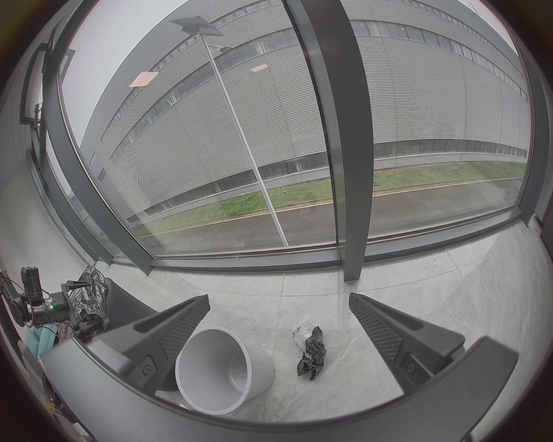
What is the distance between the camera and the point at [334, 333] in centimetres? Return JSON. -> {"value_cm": 41.6}
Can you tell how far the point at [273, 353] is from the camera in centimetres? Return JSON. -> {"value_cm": 41.9}
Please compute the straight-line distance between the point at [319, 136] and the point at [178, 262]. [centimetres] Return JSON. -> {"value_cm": 107.2}
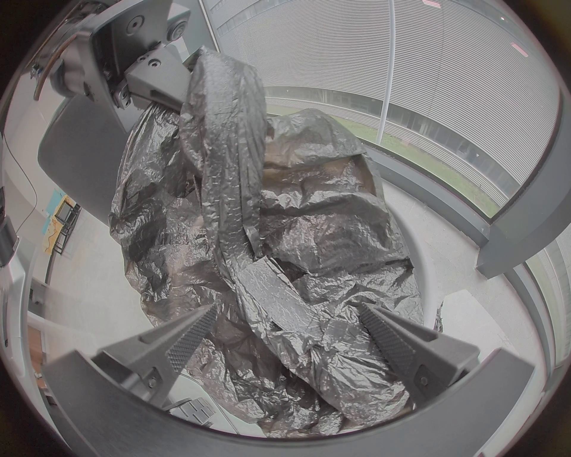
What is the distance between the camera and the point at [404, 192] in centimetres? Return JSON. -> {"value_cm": 38.9}
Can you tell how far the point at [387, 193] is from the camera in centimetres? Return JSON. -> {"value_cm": 40.1}
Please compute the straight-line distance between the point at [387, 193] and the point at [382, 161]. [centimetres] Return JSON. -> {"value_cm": 10.5}
